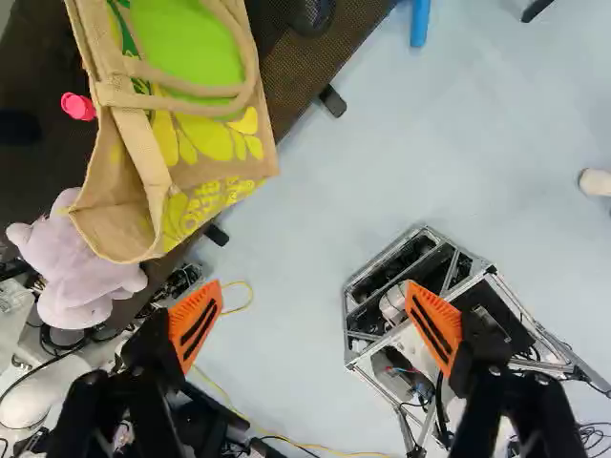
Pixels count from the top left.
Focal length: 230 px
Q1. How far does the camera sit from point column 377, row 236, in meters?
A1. about 1.180 m

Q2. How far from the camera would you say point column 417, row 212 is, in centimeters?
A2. about 112.8 cm

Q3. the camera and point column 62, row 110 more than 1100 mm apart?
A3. no

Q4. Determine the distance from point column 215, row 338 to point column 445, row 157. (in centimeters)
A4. about 163.6 cm

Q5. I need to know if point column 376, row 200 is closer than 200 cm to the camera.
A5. yes

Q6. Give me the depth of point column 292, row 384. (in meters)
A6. about 1.505 m

